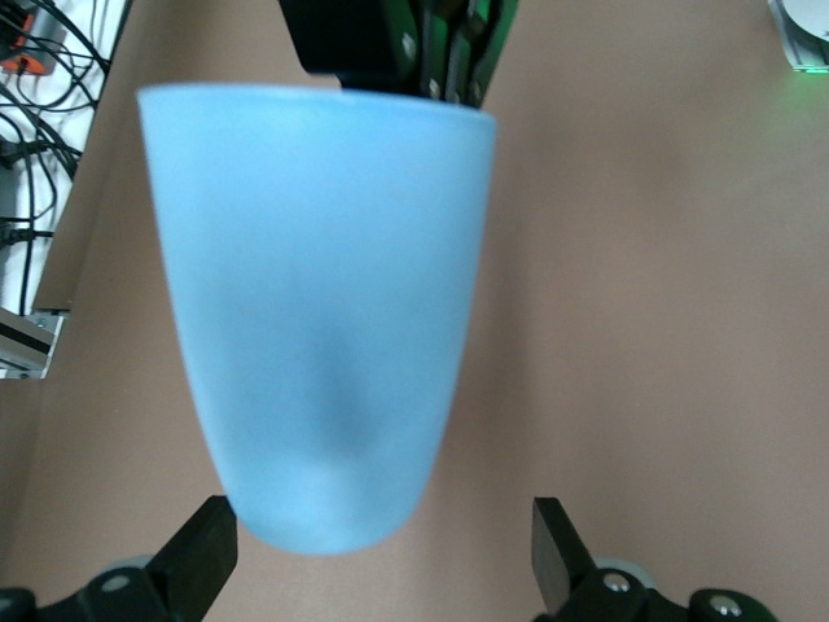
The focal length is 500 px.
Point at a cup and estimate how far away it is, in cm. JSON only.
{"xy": [320, 213], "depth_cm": 11.5}
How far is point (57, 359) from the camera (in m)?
0.51
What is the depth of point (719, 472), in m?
0.47
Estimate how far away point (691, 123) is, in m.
0.63
